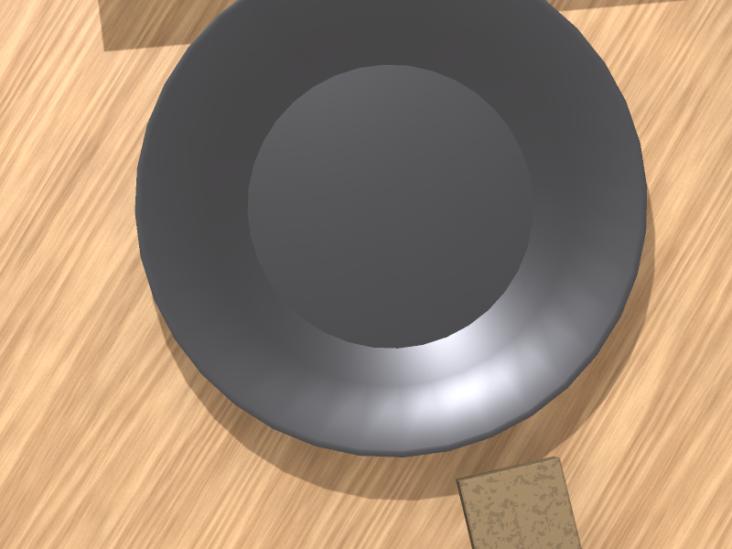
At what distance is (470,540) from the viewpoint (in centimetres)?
72.0

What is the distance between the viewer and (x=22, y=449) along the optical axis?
73.0 cm

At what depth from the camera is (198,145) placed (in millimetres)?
728

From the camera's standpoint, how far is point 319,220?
73.5 centimetres

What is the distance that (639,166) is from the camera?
0.717 metres

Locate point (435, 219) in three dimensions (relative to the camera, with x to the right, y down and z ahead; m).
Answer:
(0.031, -0.024, 0.735)

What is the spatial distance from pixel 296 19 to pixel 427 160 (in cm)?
8.5

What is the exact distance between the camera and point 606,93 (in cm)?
72.2

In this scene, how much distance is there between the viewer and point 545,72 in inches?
28.74

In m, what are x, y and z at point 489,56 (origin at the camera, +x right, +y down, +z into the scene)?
(0.055, -0.097, 0.736)

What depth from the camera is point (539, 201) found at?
28.93 inches

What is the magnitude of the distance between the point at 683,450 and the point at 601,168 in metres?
0.129

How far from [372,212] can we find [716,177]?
0.154m

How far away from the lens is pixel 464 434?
0.708m

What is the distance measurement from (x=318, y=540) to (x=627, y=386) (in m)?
0.152

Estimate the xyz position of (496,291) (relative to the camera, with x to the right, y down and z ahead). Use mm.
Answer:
(58, 7, 732)

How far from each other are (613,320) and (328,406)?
0.420ft

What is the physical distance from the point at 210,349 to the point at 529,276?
14.3cm
